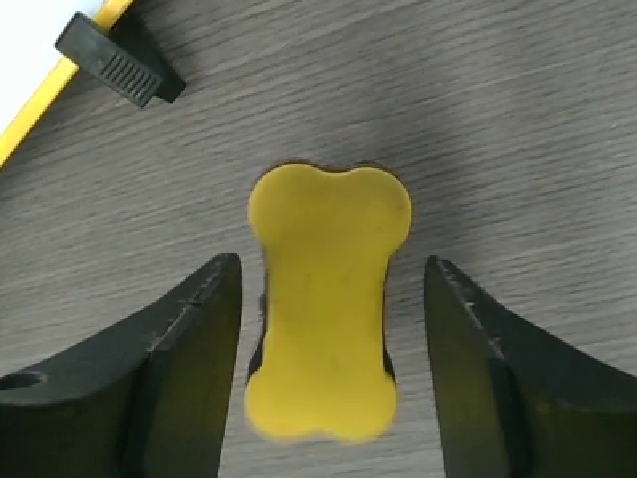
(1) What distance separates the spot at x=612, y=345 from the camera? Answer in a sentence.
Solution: The camera sees the spot at x=612, y=345 at a depth of 18.7 cm.
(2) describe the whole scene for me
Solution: A yellow bone-shaped object sits on a grey wood-grain surface, between two dark gripper fingers that come in from the bottom corners. In the top left corner there's part of a white item with a yellow edge, with a small black ridged piece by it.
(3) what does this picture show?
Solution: A gripper's view of a yellow bone-shaped object on a grey wood-grain surface, with part of a yellow-edged white item in the corner.
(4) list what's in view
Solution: A yellow bone-shaped object, two dark gripper fingers, a white item with a yellow edge, a black ridged piece and a grey wood-grain surface.
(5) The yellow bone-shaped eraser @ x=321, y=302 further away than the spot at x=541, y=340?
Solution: Yes
